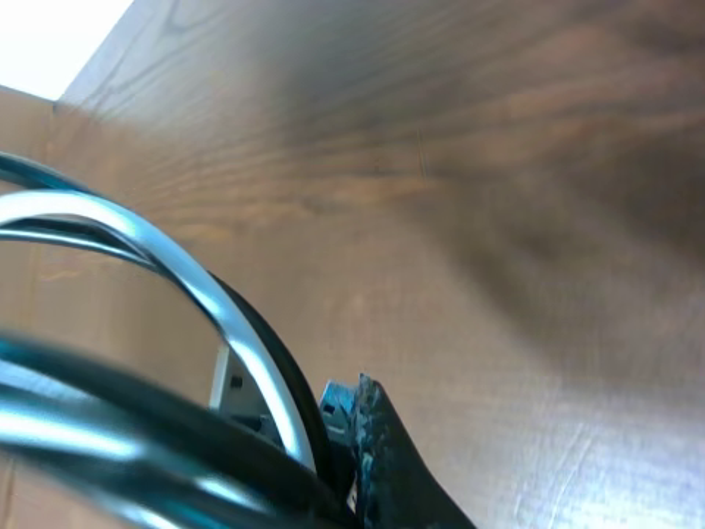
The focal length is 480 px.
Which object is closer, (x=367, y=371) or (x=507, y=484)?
(x=507, y=484)

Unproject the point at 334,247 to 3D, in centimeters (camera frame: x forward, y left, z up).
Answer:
(27.2, 1.1, 1.0)

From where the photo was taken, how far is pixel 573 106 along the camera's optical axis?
0.187 m

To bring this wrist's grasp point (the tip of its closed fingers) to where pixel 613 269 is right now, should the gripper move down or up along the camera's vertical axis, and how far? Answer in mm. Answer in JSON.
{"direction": "up", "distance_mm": 33}

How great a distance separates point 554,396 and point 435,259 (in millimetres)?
75

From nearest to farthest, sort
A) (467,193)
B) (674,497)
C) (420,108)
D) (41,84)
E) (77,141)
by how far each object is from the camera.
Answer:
(674,497)
(467,193)
(420,108)
(77,141)
(41,84)

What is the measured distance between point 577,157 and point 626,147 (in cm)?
1.6

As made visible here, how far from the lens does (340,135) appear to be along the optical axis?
27.9 cm

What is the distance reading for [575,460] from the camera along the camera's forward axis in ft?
0.566

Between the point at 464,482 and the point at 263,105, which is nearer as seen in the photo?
the point at 464,482

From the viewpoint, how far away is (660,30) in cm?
16.9

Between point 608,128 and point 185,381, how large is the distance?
338 mm

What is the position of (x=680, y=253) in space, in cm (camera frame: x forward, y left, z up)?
(15.8, -10.4, 0.4)

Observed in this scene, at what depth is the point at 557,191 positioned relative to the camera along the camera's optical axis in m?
0.187

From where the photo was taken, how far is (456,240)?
0.216 meters

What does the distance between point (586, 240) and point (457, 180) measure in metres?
0.063

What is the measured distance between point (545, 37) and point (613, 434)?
15.2 cm

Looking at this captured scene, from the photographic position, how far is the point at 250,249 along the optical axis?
1.092 ft

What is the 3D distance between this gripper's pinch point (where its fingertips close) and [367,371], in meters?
0.152

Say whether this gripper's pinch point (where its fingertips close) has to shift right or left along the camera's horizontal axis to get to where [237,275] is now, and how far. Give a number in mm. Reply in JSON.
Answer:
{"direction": "left", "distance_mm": 77}

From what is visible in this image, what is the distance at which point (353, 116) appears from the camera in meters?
0.272

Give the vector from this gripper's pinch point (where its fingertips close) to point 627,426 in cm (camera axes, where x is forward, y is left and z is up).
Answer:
(6.8, -9.7, -1.9)

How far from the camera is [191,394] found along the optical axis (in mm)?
371

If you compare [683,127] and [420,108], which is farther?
[420,108]

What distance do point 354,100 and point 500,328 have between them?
0.153 meters

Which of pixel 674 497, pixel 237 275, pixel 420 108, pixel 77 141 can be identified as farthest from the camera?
pixel 77 141

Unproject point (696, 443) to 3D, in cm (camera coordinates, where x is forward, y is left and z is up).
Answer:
(15.0, -10.3, -5.4)
